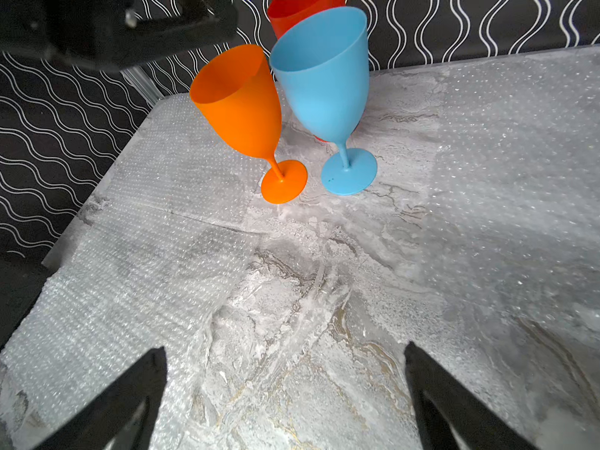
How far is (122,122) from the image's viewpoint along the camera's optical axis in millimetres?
653

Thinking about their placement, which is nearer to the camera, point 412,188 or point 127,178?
point 412,188

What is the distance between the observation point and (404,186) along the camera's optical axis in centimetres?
31.3

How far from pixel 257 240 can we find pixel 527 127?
0.346 meters

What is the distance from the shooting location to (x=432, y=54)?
1.321ft

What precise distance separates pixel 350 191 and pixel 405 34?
260 millimetres

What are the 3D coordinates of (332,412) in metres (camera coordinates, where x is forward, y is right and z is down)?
(0.231, 0.029, 0.157)

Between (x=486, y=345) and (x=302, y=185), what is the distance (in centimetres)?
25.9

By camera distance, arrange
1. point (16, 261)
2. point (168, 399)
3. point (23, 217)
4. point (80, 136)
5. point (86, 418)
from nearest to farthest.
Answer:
1. point (86, 418)
2. point (168, 399)
3. point (16, 261)
4. point (23, 217)
5. point (80, 136)

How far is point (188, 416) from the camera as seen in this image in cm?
26.8

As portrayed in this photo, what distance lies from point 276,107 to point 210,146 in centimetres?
25.0

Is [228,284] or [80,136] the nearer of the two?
[228,284]

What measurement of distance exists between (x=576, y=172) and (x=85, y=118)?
879mm

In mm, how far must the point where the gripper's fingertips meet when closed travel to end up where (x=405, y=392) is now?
178

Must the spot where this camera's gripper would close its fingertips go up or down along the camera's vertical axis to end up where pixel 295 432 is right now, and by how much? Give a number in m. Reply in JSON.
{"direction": "down", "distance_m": 0.127}

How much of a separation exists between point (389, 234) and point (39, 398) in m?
0.523

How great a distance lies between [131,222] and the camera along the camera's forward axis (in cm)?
46.4

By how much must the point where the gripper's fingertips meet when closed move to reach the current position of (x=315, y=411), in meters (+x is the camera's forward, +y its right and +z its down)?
(0.139, 0.018, 0.110)

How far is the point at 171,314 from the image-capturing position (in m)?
0.337

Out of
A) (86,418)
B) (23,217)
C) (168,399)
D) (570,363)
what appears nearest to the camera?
(86,418)

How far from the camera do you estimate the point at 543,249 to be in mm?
239

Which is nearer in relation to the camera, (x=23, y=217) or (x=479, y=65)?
(x=479, y=65)

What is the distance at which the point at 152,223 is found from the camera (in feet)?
1.449

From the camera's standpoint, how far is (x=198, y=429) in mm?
259

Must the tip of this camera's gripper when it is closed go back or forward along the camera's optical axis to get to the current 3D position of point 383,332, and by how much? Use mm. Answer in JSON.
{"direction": "forward", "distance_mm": 152}

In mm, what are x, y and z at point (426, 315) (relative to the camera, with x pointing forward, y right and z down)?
(243, 118, 79)

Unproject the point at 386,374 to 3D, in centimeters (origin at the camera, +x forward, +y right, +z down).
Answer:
(23.2, 7.7, 12.5)
